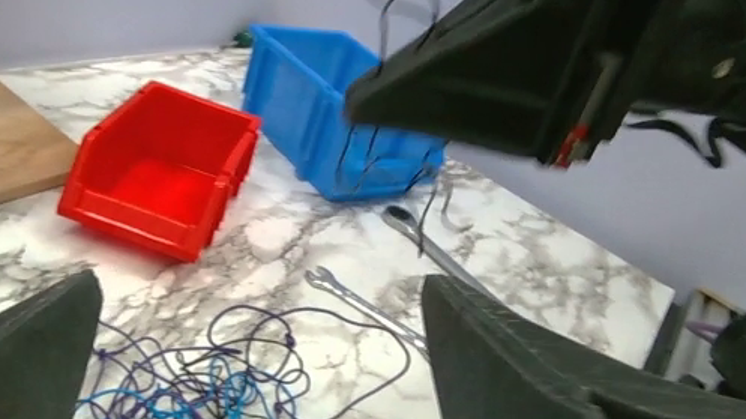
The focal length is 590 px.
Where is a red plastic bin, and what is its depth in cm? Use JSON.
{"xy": [159, 168], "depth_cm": 59.7}
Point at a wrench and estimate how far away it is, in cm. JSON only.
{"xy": [320, 278], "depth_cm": 53.0}
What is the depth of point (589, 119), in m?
0.229
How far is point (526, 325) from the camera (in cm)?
10.8
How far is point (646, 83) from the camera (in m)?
0.228
